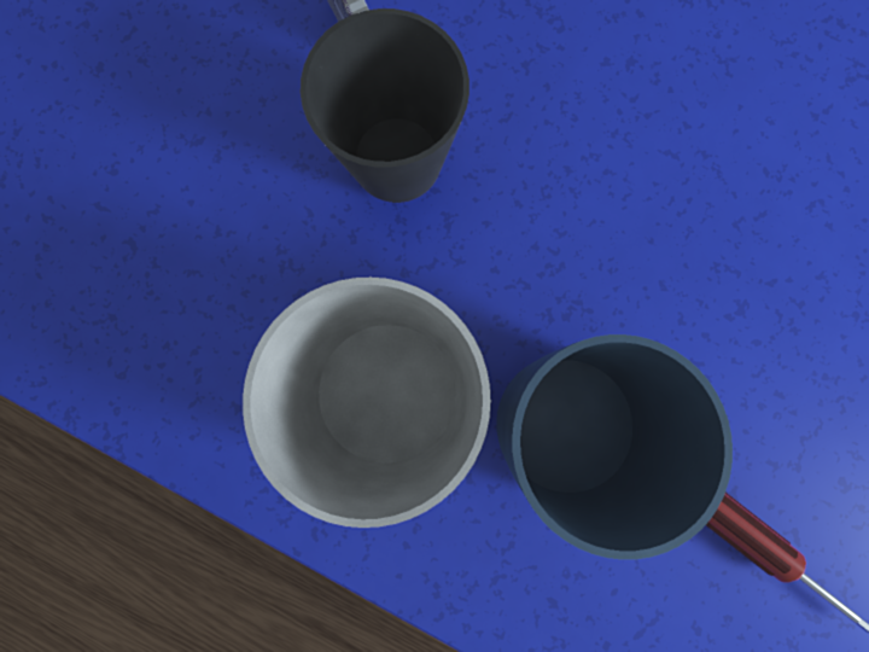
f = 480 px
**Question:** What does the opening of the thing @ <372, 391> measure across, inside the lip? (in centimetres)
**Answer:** Approximately 10.3 cm.

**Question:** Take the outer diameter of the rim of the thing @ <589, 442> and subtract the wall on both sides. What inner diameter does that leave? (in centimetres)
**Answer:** Approximately 9.2 cm.

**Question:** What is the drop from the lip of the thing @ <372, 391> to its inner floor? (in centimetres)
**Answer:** Approximately 9.4 cm.

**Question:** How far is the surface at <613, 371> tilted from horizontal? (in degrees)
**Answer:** Approximately 85 deg.

